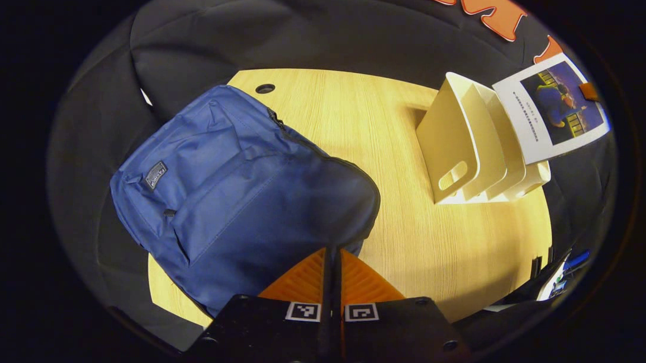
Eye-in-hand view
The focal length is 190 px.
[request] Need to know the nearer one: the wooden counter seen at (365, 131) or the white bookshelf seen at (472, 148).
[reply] The white bookshelf.
